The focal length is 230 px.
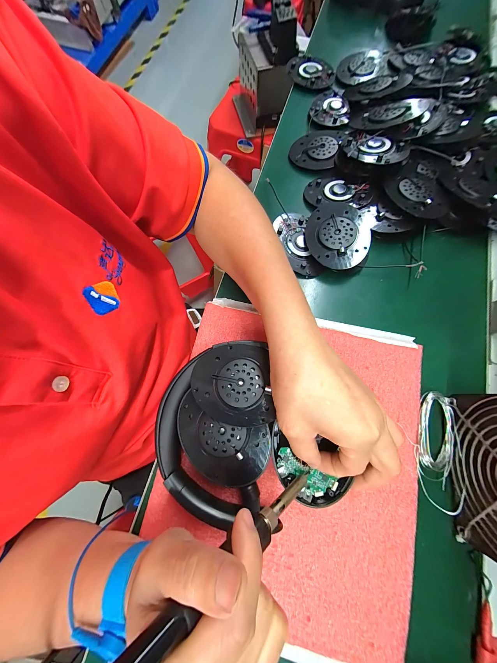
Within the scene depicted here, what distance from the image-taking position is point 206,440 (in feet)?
0.633

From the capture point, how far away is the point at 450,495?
20.2cm

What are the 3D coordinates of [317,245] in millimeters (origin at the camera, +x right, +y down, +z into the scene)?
(80, -99, 262)

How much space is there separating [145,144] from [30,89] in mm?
67

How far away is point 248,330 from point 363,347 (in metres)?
0.122

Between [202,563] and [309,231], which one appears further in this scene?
[309,231]

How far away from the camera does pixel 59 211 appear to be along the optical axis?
0.488 feet

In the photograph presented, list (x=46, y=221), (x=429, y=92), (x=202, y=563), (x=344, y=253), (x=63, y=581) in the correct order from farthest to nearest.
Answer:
1. (x=429, y=92)
2. (x=344, y=253)
3. (x=63, y=581)
4. (x=46, y=221)
5. (x=202, y=563)

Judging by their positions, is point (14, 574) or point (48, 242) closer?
point (48, 242)

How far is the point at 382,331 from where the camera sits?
24.8 cm

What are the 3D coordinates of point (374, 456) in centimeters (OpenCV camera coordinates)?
(9.1, 9.0, 16.4)

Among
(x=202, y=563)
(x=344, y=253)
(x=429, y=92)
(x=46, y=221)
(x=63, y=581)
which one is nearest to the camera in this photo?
(x=202, y=563)

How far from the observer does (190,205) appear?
21.7 cm

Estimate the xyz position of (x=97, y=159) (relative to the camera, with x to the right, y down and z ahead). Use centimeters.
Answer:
(-10.6, -12.1, 16.0)

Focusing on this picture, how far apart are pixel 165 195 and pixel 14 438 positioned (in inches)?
8.39

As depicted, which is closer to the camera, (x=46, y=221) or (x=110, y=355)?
(x=46, y=221)

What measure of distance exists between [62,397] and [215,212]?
20.0 cm

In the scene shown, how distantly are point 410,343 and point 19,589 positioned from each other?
39.7 centimetres

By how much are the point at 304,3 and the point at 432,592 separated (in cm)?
164.0

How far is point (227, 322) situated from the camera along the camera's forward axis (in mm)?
252

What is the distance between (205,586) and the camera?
96mm

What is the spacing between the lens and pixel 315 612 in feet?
0.596

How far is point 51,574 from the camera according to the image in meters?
0.173
